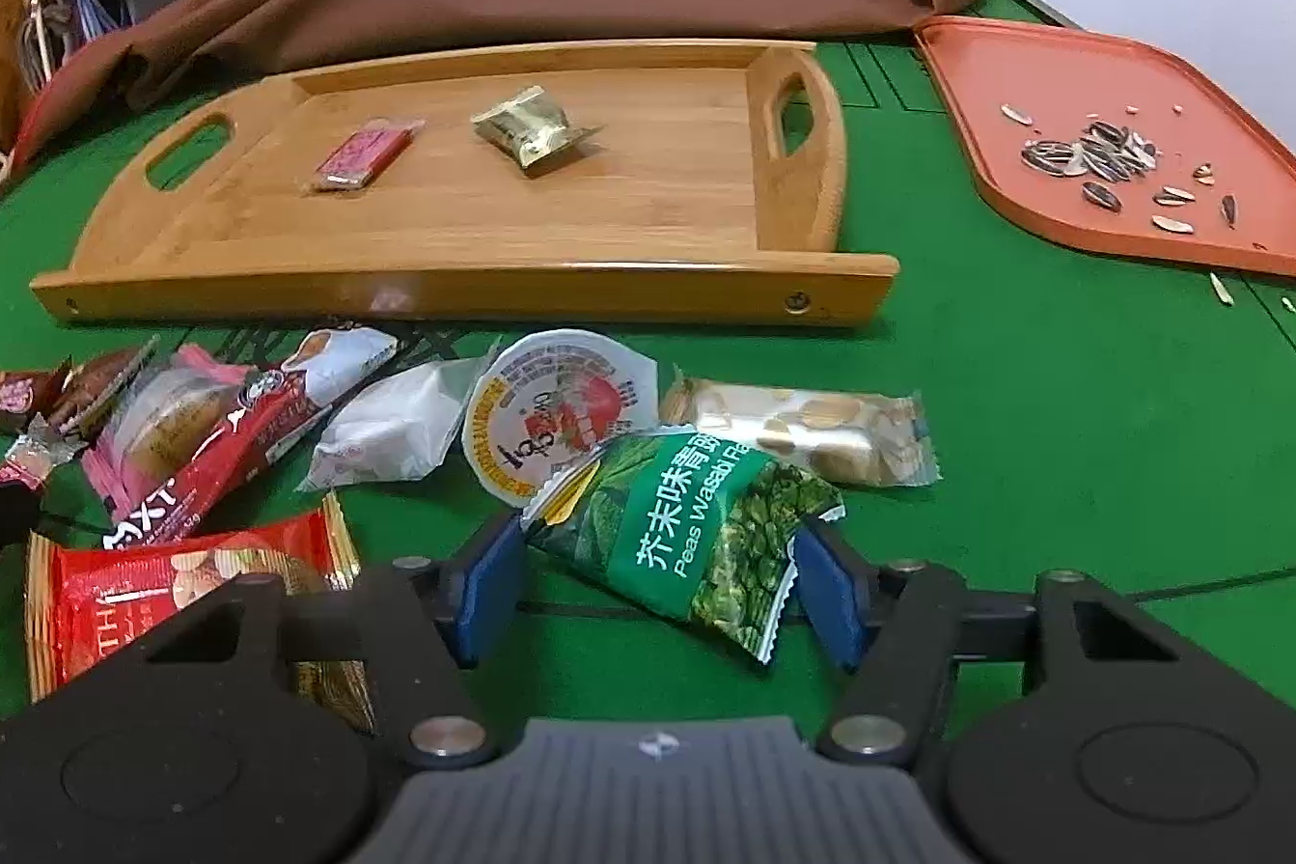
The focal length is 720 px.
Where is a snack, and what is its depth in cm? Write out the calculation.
Pixel: (682, 522)
Endpoints: (638, 603), (720, 439)
Span in the image = √((720 − 638)² + (603 − 439)²) = 183 px
True span ≈ 3.8 cm
Distance from the camera = focal length × true span / span in the image = 720 × 3.8 / 183 = 15.0 cm
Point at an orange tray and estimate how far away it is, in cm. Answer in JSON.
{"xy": [1063, 77], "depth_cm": 43.6}
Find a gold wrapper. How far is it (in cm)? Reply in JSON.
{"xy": [527, 125], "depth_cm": 32.9}
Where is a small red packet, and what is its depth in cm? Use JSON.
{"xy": [377, 143], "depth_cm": 34.1}
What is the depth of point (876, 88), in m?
0.422
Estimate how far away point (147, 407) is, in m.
0.185
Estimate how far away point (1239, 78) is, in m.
0.897
